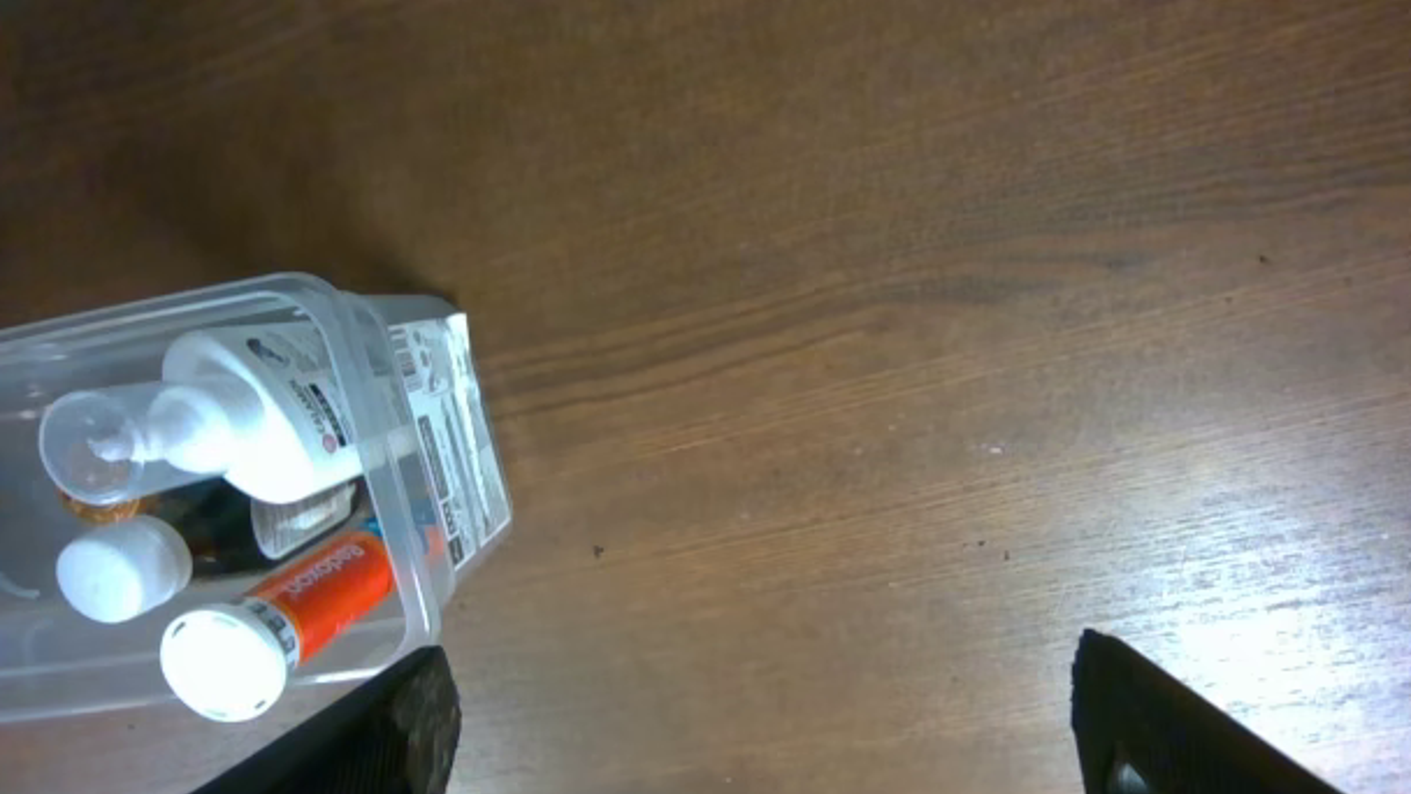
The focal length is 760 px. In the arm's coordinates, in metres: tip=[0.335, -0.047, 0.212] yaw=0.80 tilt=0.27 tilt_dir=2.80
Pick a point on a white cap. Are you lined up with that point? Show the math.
White cap: at (124, 567)
Going straight down, the gripper lands at: (798, 399)
Offset right in the picture ≈ -0.203 m
Offset up in the picture ≈ -0.038 m
Picture right, in the arm's axes = (cos(yaw), sin(yaw)) = (cos(0.80), sin(0.80)) = (0.697, 0.717)
Picture up, in the arm's axes = (-sin(yaw), cos(yaw)) = (-0.717, 0.697)
Move = offset right × picture right + offset up × picture up = -0.203 × (0.697, 0.717) + (-0.038) × (-0.717, 0.697) = (-0.114, -0.172) m
Goal = tip + move = (0.335, -0.047) + (-0.114, -0.172) = (0.221, -0.219) m
Distance to move = √((-0.114)² + (-0.172)²) = 0.206 m
Lined up (within 0.02 m)? 0.206 ≥ 0.02, so no
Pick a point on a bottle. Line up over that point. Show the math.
Bottle: at (237, 419)
Going straight down, the gripper lands at: (798, 399)
Offset right in the picture ≈ -0.162 m
Offset up in the picture ≈ 0.009 m (measured parallel to the ground, though from here the point appears below the landing spot)
Picture right, in the arm's axes = (cos(yaw), sin(yaw)) = (cos(0.80), sin(0.80)) = (0.697, 0.717)
Picture up, in the arm's axes = (-sin(yaw), cos(yaw)) = (-0.717, 0.697)
Move = offset right × picture right + offset up × picture up = -0.162 × (0.697, 0.717) + 0.009 × (-0.717, 0.697) = (-0.119, -0.110) m
Goal = tip + move = (0.335, -0.047) + (-0.119, -0.110) = (0.216, -0.157) m
Distance to move = √((-0.119)² + (-0.110)²) = 0.162 m
Lined up to begin with (within 0.02 m)? 0.162 ≥ 0.02, so no
